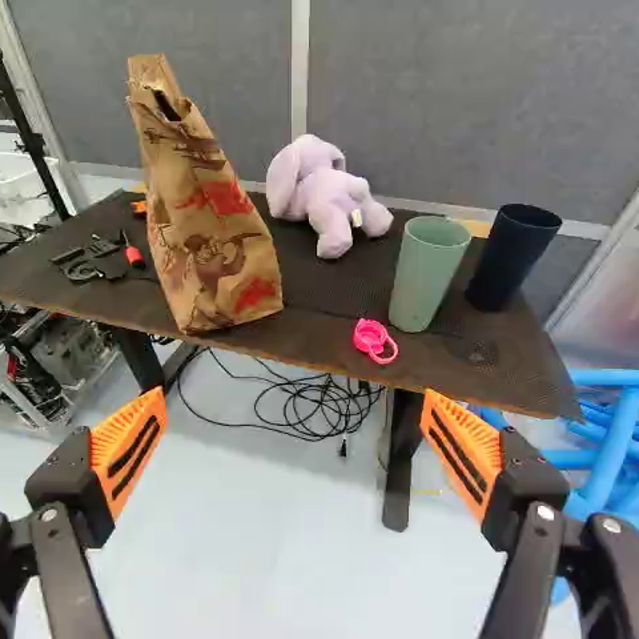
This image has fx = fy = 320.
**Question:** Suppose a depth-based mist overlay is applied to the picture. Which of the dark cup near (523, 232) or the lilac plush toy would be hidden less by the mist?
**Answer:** The dark cup.

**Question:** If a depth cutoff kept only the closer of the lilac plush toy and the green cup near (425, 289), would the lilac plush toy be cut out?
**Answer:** Yes.

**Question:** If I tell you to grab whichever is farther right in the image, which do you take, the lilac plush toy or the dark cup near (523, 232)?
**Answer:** The dark cup.

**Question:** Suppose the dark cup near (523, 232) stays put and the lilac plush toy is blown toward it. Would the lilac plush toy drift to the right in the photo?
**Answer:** Yes.

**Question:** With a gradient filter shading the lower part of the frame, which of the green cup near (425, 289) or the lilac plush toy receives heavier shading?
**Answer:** The green cup.

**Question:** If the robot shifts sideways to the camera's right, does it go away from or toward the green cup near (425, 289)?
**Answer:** Toward.

